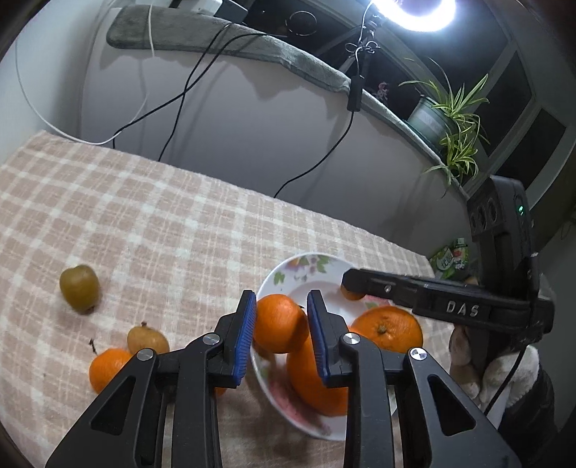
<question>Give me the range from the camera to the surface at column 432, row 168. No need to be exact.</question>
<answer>15in</answer>
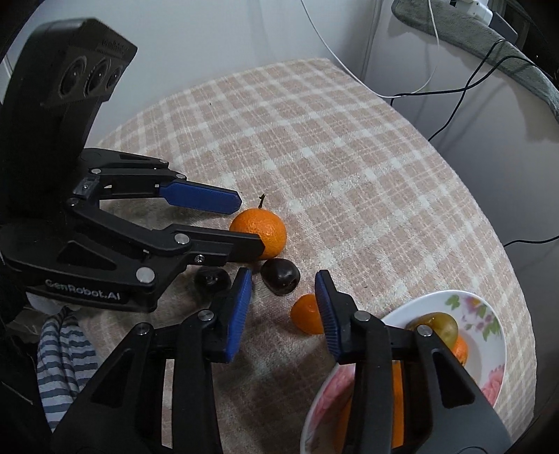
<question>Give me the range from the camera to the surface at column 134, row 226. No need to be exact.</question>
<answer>3in</answer>
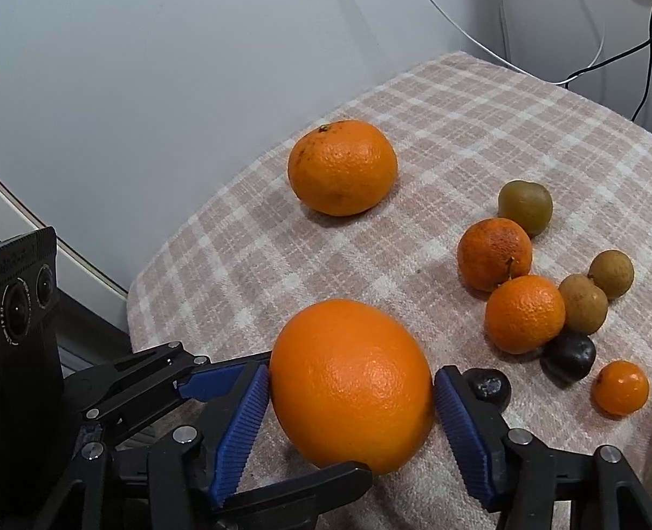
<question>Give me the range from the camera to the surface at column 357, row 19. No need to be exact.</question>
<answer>11in</answer>
